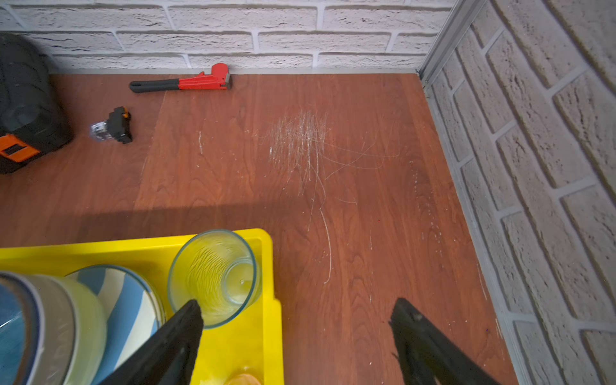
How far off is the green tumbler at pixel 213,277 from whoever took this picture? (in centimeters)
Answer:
approx. 29.6cm
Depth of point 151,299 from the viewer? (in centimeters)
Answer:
approx. 28.3cm
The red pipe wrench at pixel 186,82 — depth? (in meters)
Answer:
approx. 0.487m
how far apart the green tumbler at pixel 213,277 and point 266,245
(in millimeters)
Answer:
approx. 96mm
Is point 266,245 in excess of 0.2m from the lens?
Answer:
yep
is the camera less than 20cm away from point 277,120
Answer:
nope
